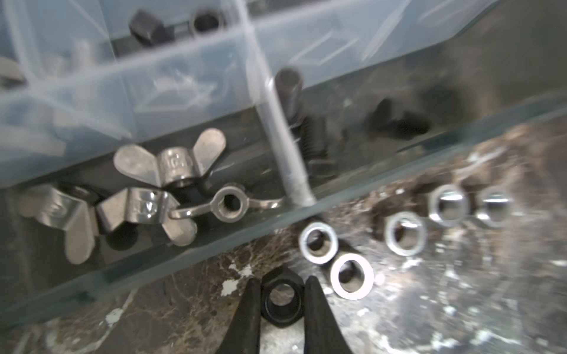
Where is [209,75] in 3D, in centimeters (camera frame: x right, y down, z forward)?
(-3.0, -3.9, 8.2)

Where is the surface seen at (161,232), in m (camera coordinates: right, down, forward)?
(-0.068, 0.030, 0.112)

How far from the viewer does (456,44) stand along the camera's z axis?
5.41 inches

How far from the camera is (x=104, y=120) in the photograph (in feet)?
0.28

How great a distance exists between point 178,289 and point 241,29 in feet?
0.41

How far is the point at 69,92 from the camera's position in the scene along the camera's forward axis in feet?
0.22

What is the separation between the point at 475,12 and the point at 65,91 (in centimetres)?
20.1

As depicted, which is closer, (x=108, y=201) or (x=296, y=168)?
(x=296, y=168)

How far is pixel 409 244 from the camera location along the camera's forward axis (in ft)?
0.38

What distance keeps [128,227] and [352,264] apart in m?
0.13

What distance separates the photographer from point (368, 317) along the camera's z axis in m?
0.12

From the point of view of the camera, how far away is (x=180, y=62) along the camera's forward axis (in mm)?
71

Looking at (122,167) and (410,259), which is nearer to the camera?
(122,167)

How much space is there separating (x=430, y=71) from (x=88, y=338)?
0.26 meters

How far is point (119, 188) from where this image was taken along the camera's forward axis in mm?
114

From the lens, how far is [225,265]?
0.384 ft

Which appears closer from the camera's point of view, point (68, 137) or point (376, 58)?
point (68, 137)
